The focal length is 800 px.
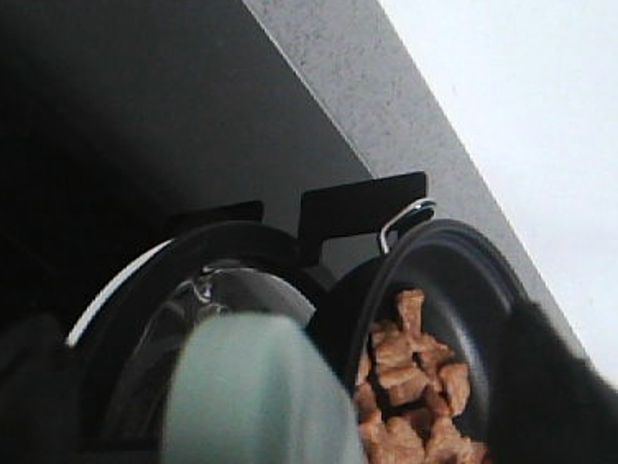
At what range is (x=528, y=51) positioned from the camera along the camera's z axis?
0.428 m

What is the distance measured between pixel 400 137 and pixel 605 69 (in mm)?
115

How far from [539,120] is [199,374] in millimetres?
416

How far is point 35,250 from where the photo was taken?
0.213 meters

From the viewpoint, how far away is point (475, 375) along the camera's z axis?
27.8 cm

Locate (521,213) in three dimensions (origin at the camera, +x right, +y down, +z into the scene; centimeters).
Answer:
(14.6, -1.3, 55.2)

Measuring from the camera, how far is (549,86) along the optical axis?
447 mm

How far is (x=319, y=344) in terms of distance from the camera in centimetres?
18.4

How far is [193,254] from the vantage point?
9.38 inches

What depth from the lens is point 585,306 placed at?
63.5cm

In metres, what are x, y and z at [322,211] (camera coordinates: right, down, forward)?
(0.005, -0.007, 0.289)

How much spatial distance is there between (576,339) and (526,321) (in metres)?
0.607

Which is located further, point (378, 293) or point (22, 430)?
point (378, 293)

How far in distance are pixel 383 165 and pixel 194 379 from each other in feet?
1.050

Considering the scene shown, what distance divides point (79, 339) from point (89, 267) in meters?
0.029

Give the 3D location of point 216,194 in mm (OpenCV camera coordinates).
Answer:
(-33, -13, 281)

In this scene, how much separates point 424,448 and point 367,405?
2.3 centimetres

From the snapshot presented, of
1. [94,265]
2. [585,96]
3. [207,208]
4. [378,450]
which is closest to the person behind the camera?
[378,450]

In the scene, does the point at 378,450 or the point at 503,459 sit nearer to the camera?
the point at 503,459

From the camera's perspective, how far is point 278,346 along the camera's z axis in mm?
94

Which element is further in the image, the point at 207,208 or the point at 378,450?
the point at 207,208

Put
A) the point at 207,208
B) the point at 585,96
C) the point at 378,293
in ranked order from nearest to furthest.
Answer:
the point at 378,293 < the point at 207,208 < the point at 585,96

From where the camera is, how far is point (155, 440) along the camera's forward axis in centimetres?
15.7
